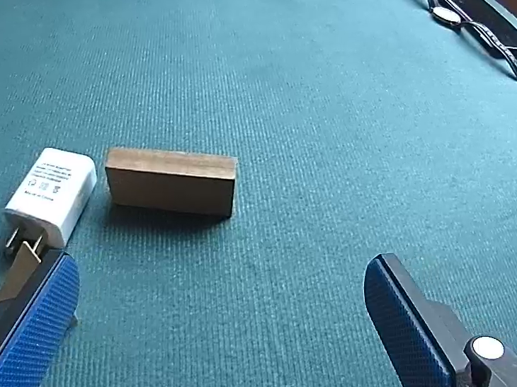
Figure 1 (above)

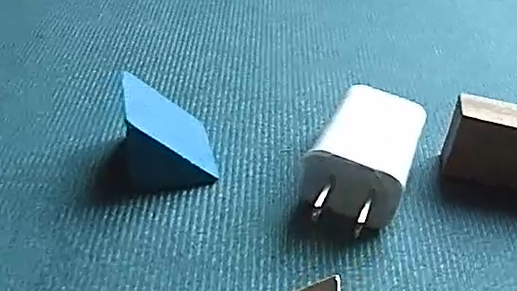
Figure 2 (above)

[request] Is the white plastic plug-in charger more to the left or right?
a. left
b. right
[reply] b.
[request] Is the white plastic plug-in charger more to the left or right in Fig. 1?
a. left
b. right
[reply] a.
